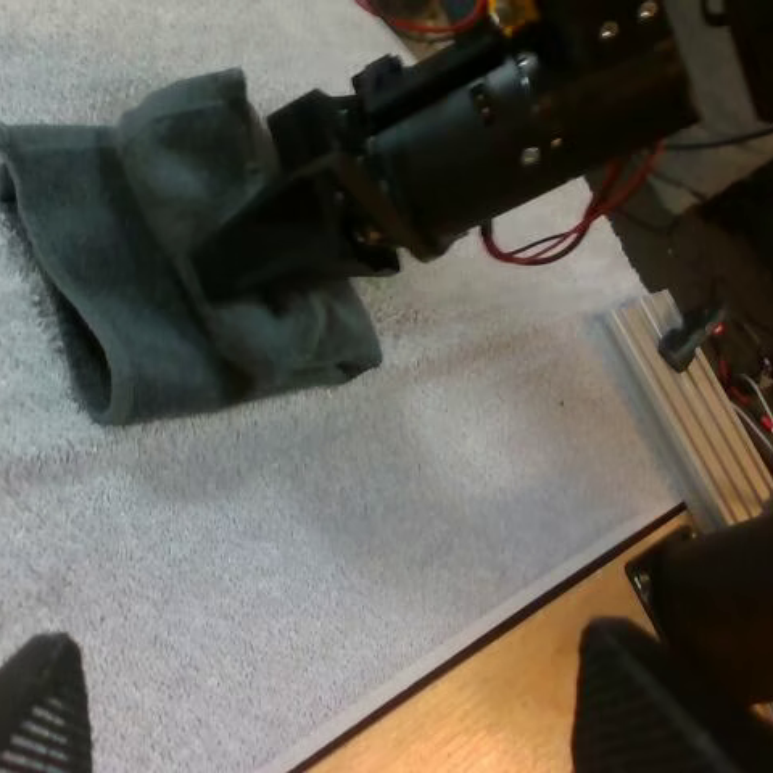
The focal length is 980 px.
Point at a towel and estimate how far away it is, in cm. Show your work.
Pixel: (118, 202)
Edge pixels: (122, 120), (244, 399)
Apparent size = sqrt((244 - 122)^2 + (399 - 120)^2) = 305 px
Actual size ≈ 12.9 cm
Distance from the camera = focal length * actual size / apparent size = 980 * 12.9 / 305 = 41.4 cm
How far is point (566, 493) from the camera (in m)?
0.54
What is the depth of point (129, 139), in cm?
41.4
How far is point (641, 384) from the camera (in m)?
0.61
